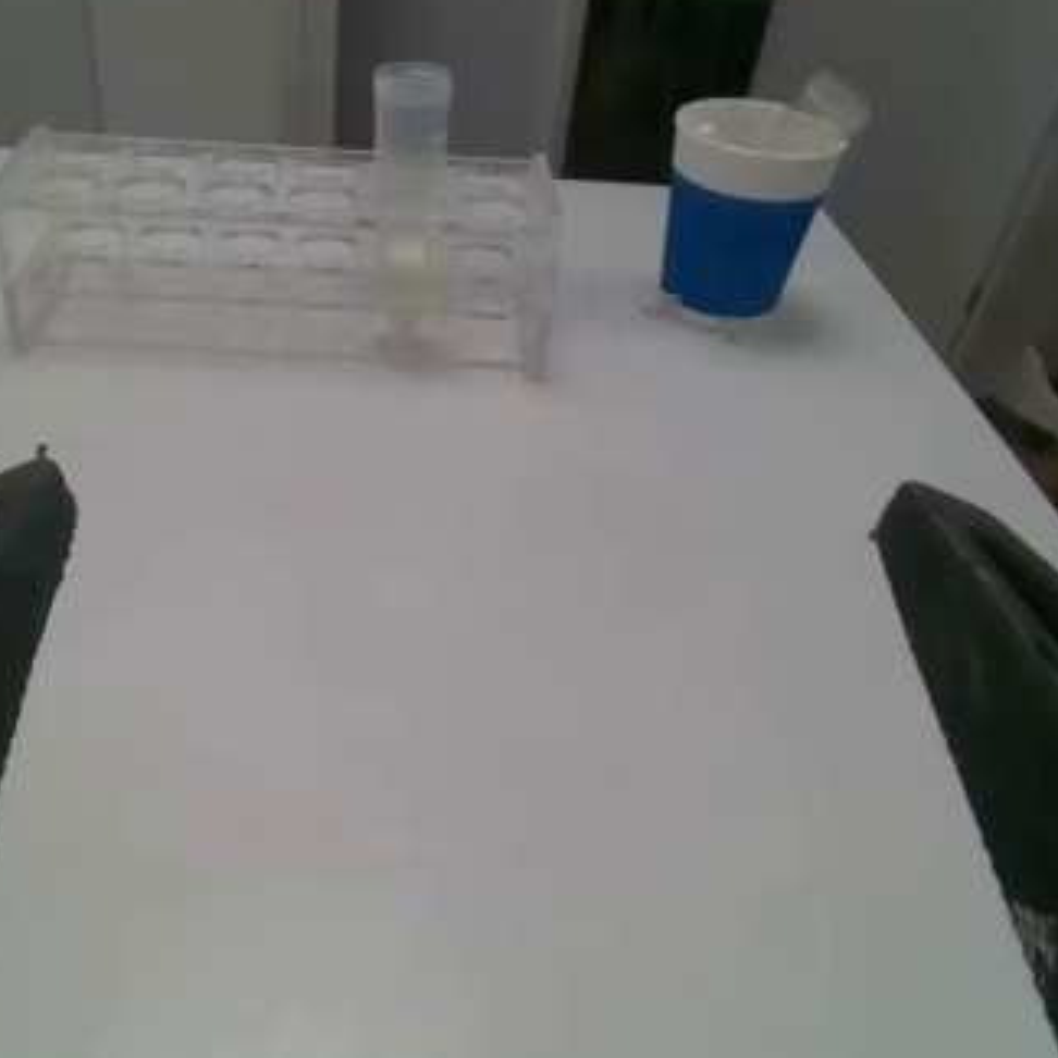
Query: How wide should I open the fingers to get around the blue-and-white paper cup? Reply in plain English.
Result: Looks like 6.3 centimeters.
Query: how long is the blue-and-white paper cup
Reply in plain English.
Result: I'd guess 10.0 centimeters.
